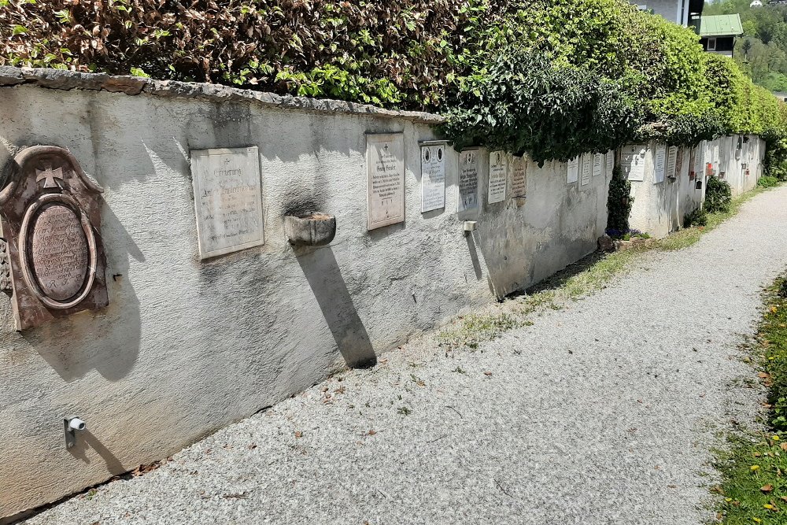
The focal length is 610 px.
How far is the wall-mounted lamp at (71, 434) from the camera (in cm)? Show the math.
Edge pixels: (70, 416), (70, 448)
Physical size: about 18.6 cm
Size in the image = 448 - 416 = 32 px
Depth = focal length * physical size / size in the image = 610 * 18.6 / 32 = 354.6 cm
